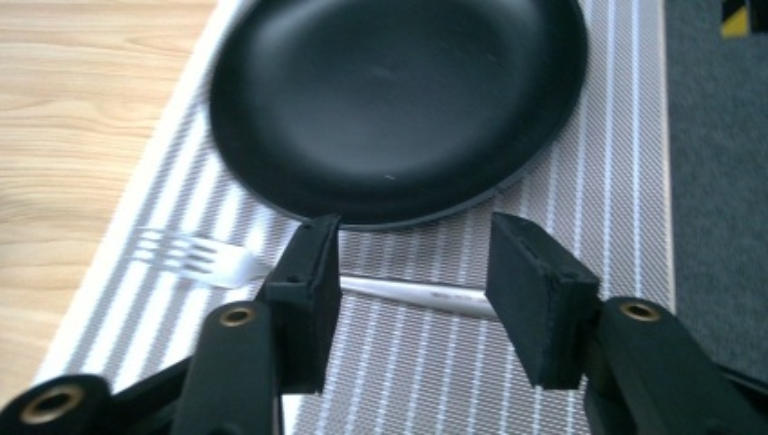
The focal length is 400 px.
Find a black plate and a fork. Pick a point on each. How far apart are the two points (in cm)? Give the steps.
Black plate: pixel (390, 102), depth ≈ 22.9 cm
Fork: pixel (216, 263), depth ≈ 21.6 cm
Gap across the image ≈ 13.3 cm
Depth gap = 22.9 − 21.6 = 1.3 cm
Distance = √(gap across the image² + depth gap²) = √(13.3² + 1.3²) = 13.4 cm
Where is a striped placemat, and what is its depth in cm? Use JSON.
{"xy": [424, 372], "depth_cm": 17.6}
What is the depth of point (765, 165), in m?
0.518
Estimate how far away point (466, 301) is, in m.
0.182
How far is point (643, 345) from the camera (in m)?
0.060
